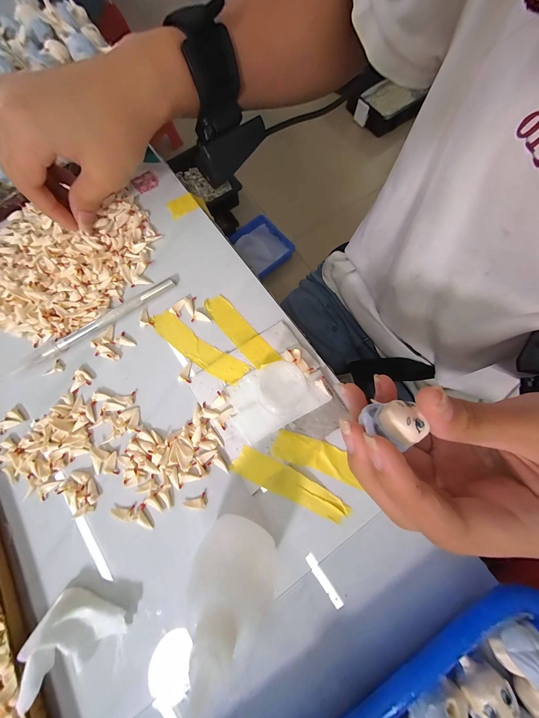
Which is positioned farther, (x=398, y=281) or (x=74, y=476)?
(x=398, y=281)

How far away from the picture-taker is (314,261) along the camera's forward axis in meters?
1.050

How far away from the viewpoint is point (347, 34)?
0.200 meters

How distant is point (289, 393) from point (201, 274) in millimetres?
131

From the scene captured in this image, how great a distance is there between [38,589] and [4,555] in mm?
33

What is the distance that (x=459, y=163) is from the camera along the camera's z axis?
0.494 feet

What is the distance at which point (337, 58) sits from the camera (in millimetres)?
210

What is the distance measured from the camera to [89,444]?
6.83 inches

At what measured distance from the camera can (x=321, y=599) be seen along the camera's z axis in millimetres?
148

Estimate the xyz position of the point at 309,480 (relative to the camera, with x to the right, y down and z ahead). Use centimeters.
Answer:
(2.8, 8.4, 16.2)

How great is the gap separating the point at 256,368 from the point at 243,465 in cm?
7.0

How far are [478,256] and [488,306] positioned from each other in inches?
1.68

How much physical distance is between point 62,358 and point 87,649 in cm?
19.2

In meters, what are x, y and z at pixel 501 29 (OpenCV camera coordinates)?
(0.115, -0.164, 0.116)

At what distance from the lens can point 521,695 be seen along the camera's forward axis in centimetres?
12.1

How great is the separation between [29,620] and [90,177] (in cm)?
29.8

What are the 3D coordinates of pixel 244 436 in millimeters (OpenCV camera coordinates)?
(-18, 56, 169)

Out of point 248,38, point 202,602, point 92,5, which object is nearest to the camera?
point 202,602

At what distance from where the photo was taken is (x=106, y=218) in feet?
0.713

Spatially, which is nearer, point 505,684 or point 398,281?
point 505,684

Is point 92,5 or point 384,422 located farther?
point 92,5

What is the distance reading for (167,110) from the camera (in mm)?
172

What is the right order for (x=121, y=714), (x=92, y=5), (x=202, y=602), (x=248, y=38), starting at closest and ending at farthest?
(x=202, y=602) < (x=121, y=714) < (x=248, y=38) < (x=92, y=5)
